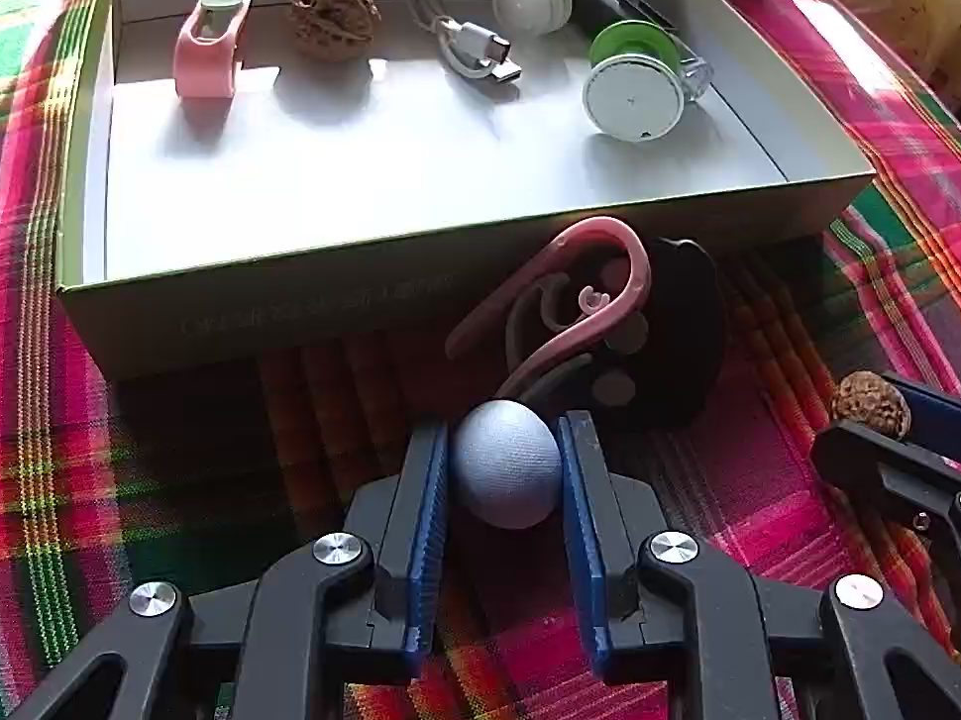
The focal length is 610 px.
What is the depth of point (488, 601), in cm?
11.3
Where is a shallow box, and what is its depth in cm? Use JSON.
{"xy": [376, 190], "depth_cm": 16.6}
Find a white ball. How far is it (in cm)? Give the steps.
Location: (502, 450)
Edge pixels: (506, 400), (506, 528)
Span in pixels = 528 − 400 = 128 px
True span ≈ 2.5 cm
Distance = focal length × true span / span in pixels = 610 × 2.5 / 128 = 11.9 cm
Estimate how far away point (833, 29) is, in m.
0.380
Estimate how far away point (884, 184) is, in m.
0.258
